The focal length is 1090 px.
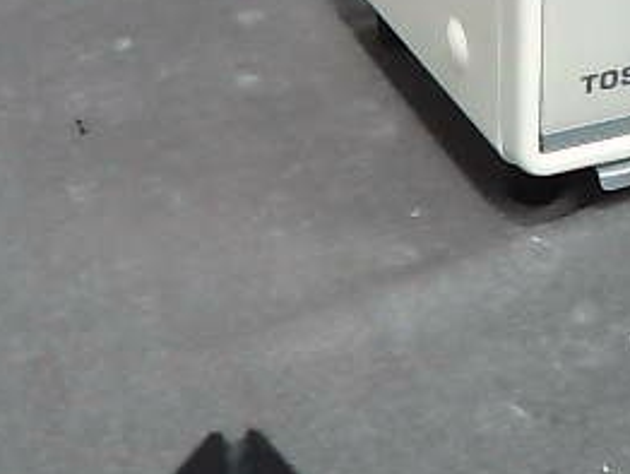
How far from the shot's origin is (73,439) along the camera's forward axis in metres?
0.310

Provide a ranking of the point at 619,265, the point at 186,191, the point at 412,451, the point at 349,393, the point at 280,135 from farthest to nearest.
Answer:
1. the point at 280,135
2. the point at 186,191
3. the point at 619,265
4. the point at 349,393
5. the point at 412,451

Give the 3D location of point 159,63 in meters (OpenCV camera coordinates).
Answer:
(-0.074, -0.083, 0.515)

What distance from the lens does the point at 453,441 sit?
297 millimetres

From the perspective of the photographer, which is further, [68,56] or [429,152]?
[68,56]

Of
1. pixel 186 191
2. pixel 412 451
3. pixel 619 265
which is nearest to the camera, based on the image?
pixel 412 451

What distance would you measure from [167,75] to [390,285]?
19.8 centimetres

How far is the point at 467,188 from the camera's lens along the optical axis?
397 mm

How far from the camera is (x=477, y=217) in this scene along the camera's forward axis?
0.382m

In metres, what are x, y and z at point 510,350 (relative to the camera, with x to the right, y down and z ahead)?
(0.057, 0.033, 0.325)

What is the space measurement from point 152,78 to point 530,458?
283 mm

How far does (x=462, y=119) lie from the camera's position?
17.34 inches

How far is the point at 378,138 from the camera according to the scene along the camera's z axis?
43.4 centimetres

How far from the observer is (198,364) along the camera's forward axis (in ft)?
1.087

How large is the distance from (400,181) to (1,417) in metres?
0.169

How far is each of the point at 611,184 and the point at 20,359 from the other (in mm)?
198

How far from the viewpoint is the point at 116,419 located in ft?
1.031

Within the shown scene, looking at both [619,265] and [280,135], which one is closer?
[619,265]

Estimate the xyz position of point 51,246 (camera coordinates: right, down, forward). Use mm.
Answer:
(-96, 4, 392)

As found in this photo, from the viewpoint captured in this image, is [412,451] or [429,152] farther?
[429,152]

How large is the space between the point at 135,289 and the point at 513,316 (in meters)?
0.124

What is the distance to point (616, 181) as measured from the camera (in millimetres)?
362

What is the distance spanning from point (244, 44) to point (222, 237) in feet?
0.541
